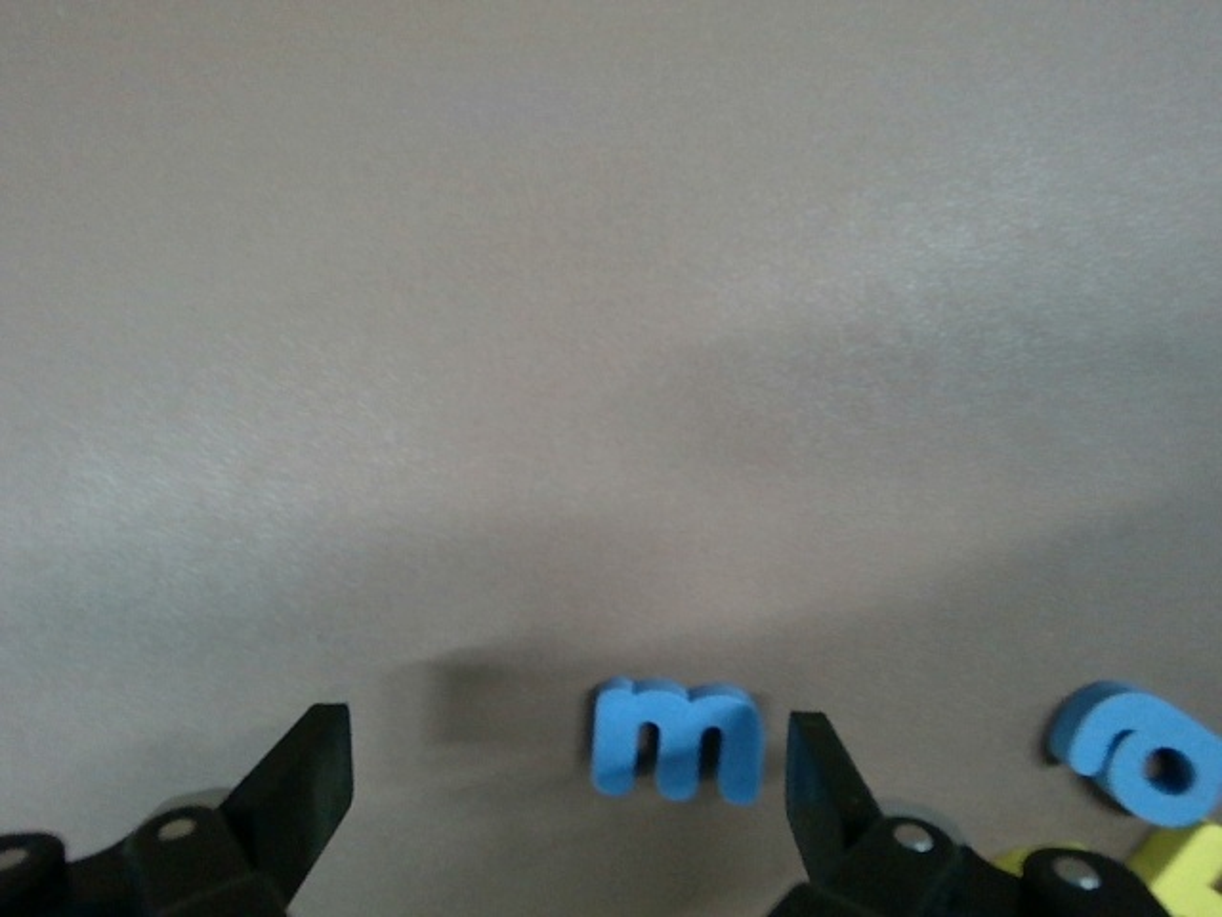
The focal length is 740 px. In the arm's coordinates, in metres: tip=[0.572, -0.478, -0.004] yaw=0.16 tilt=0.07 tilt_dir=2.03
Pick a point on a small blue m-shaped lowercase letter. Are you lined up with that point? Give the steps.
Small blue m-shaped lowercase letter: at (674, 740)
Where the gripper would land: (571, 740)
Error right in the image ≈ 0.023 m
Error up in the image ≈ 0.002 m
Image right, in the arm's axes = (cos(yaw), sin(yaw)) = (cos(0.16), sin(0.16)) = (0.987, 0.159)
Image up, in the arm's axes = (-sin(yaw), cos(yaw)) = (-0.159, 0.987)
Move = error right · image right + error up · image up = 0.023 · (0.987, 0.159) + 0.002 · (-0.159, 0.987) = (0.022, 0.006) m
Target = tip + move = (0.572, -0.478) + (0.022, 0.006) = (0.594, -0.472) m
Length of the move = √(0.022² + 0.006²) = 0.023 m
Lined up (within 0.02 m)? 0.023 ≥ 0.02, so no
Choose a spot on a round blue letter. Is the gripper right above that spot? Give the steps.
Round blue letter: at (1146, 755)
Where the gripper would land: (571, 740)
Error right in the image ≈ 0.123 m
Error up in the image ≈ -0.002 m
Image right, in the arm's axes = (cos(yaw), sin(yaw)) = (cos(0.16), sin(0.16)) = (0.987, 0.159)
Image up, in the arm's axes = (-sin(yaw), cos(yaw)) = (-0.159, 0.987)
Move = error right · image right + error up · image up = 0.123 · (0.987, 0.159) + (-0.002) · (-0.159, 0.987) = (0.122, 0.018) m
Target = tip + move = (0.572, -0.478) + (0.122, 0.018) = (0.694, -0.460) m
Length of the move = √(0.122² + 0.018²) = 0.123 m
Lined up (within 0.02 m)? 0.123 ≥ 0.02, so no
